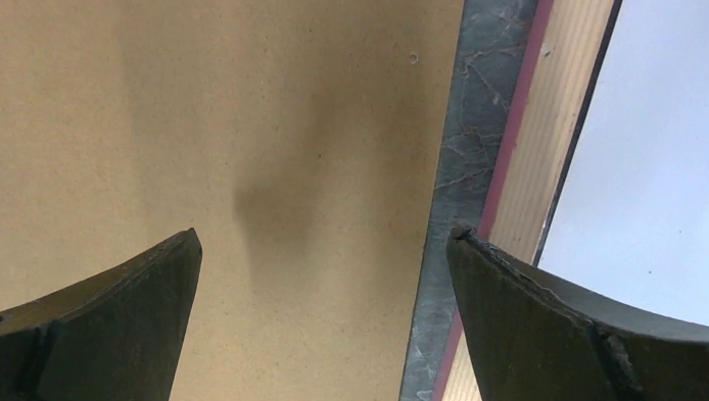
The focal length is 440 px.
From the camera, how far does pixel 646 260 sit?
0.159 meters

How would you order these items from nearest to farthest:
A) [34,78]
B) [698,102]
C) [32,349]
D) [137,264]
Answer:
[32,349]
[137,264]
[698,102]
[34,78]

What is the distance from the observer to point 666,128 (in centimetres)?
14.7

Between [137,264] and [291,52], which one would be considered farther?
[291,52]

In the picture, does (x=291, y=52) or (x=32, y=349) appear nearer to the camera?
(x=32, y=349)

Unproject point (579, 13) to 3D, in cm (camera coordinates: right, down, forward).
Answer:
(7.0, -5.9, 14.0)

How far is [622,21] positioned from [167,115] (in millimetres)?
161

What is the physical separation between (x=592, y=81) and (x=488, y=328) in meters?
0.088

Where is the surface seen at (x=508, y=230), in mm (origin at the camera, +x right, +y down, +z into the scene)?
(54, 10, 161)

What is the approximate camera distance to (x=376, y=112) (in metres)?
0.158

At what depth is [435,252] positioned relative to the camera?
16.8cm

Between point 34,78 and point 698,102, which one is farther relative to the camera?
point 34,78

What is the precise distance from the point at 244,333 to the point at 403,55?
130mm

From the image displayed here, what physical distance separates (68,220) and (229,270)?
7.6 centimetres

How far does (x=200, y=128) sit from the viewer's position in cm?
16.8

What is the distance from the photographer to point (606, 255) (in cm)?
16.0

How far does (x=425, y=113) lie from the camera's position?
15.6cm

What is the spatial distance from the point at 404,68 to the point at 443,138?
28 mm

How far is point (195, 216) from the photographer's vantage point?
178 mm

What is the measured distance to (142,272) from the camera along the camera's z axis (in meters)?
0.101

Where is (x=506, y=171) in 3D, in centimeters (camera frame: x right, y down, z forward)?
(5.2, -1.0, 15.7)

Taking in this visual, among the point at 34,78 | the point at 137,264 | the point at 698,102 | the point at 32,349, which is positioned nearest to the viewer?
the point at 32,349
